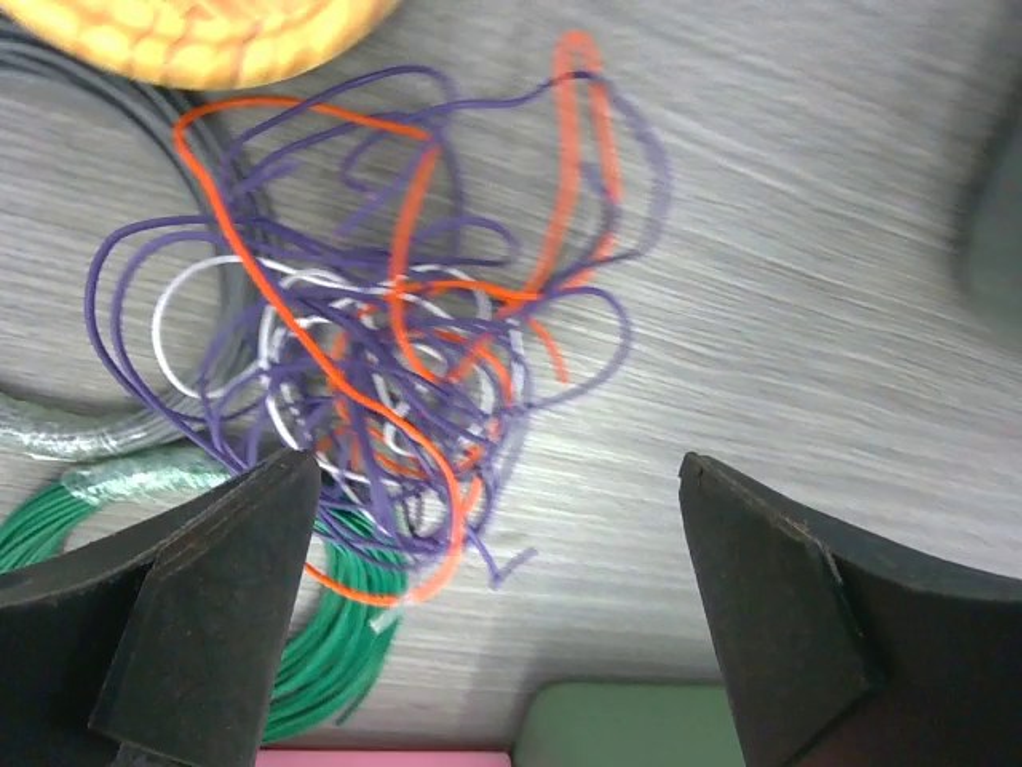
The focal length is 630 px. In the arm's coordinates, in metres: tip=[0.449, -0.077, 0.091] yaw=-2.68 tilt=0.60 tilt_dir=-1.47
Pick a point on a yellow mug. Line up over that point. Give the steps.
Yellow mug: at (179, 43)
Spot straight below the gripper: (459, 390)
Error right in the image ~ -0.065 m
Error up in the image ~ 0.094 m
Image right, in the arm's axes = (cos(yaw), sin(yaw)) = (cos(-2.68), sin(-2.68)) = (-0.895, -0.445)
Image up, in the arm's axes = (-sin(yaw), cos(yaw)) = (0.445, -0.895)
Move = error right * image right + error up * image up = -0.065 * (-0.895, -0.445) + 0.094 * (0.445, -0.895) = (0.100, -0.055) m
Target = tip + move = (0.449, -0.077) + (0.100, -0.055) = (0.549, -0.132) m
Length of the move = sqrt(0.100**2 + (-0.055)**2) = 0.114 m
Already lined up (within 0.02 m)? 0.114 >= 0.02, so no
